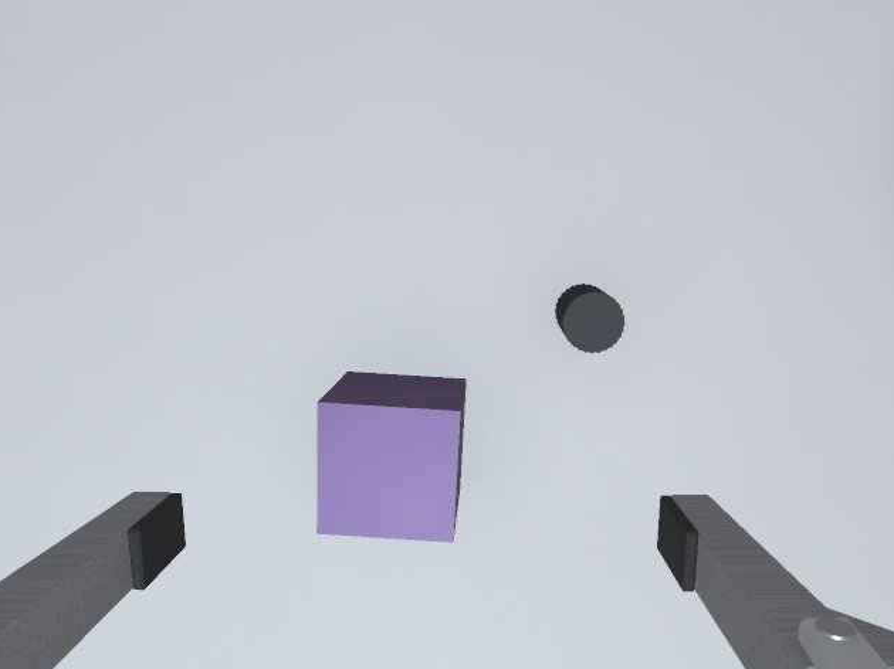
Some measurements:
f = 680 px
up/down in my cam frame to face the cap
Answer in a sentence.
To point straight at the cap, the robot's hand shifts in its camera picture up.
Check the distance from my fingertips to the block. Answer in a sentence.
The block is located 6.5 cm from the end effector's fingertips.
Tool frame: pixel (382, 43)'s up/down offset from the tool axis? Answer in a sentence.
In tool coordinates, the vertical delta from the gripper's pointing axis to pixel (382, 43) is 11.8 cm up.
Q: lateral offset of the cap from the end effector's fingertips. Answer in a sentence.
In the left-right direction, the cap is displaced from the claw by 4.6 cm to the right.
